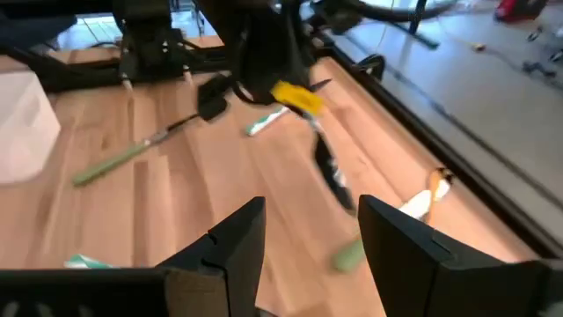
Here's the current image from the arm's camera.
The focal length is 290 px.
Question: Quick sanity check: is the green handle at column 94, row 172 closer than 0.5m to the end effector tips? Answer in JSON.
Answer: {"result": true}

